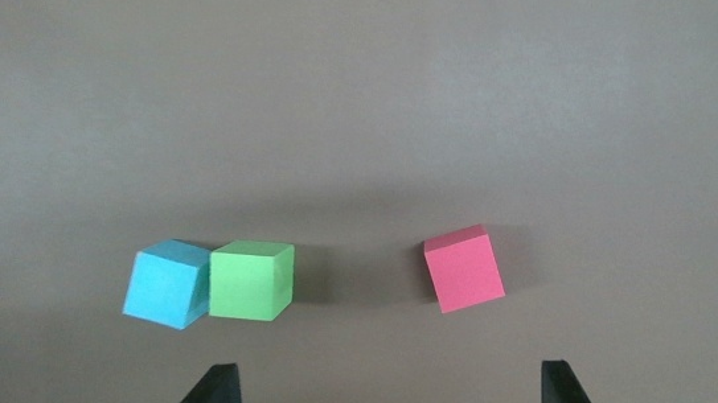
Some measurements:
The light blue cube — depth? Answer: Depth: 47 cm.
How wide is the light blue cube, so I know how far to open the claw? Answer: Something like 7 cm.
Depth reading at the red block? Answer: 46 cm from the camera.
